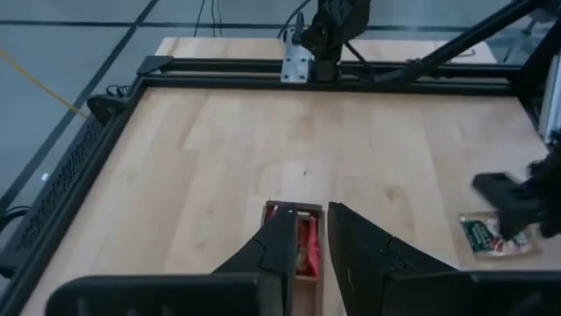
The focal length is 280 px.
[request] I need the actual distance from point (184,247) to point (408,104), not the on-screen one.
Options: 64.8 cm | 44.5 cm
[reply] 44.5 cm
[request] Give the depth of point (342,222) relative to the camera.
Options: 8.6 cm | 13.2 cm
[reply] 8.6 cm
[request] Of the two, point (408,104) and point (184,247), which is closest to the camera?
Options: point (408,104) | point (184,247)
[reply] point (184,247)
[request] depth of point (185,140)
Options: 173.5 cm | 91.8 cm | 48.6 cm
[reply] 48.6 cm
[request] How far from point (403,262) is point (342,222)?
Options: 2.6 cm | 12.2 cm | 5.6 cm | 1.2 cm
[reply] 2.6 cm
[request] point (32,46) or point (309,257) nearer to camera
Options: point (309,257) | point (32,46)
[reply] point (309,257)
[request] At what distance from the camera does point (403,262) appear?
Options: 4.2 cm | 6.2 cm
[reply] 6.2 cm
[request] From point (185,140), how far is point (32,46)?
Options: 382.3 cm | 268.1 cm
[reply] 268.1 cm
